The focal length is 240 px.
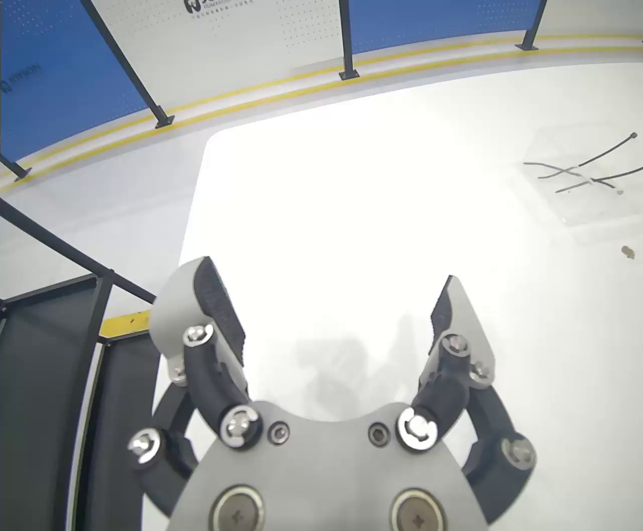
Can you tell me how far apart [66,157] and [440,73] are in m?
3.15

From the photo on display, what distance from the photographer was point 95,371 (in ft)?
2.34

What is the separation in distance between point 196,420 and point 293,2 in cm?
221.5

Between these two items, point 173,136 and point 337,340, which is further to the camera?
point 173,136

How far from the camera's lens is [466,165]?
272 mm

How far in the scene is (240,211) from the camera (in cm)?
29.4

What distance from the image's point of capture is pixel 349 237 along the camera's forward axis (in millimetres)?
247

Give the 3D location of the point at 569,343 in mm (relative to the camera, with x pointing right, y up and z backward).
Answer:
(179, -57, -164)

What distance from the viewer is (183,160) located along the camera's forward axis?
163.7 cm

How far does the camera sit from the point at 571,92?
32.0 cm

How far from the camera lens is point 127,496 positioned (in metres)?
0.50

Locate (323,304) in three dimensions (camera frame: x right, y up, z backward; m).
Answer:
(-0.003, -0.035, -0.215)

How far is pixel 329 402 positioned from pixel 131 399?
76.9cm

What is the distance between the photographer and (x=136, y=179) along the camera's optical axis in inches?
64.01

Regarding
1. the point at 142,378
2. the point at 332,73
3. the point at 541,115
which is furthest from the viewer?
the point at 332,73

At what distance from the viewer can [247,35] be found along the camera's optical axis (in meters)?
1.55

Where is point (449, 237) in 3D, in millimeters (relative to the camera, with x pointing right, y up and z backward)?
(117, 27, -227)

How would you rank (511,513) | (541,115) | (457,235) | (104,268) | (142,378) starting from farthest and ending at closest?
(142,378)
(104,268)
(541,115)
(457,235)
(511,513)

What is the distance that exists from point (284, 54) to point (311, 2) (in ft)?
1.17

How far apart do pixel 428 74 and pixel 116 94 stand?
233.8cm

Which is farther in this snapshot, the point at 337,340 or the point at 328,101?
the point at 328,101

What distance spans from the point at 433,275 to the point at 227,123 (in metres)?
2.04

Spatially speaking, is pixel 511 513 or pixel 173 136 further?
pixel 173 136
